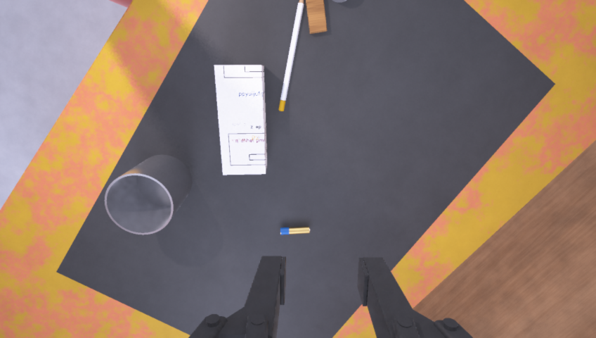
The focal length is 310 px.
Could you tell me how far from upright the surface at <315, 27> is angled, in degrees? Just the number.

89

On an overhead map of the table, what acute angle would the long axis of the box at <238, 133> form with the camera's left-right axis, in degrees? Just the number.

90

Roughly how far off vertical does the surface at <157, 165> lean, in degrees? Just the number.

1

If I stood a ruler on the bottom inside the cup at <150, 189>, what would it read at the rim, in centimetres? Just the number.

7.8

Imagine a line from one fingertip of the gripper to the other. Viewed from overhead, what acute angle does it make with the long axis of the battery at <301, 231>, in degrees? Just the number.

2

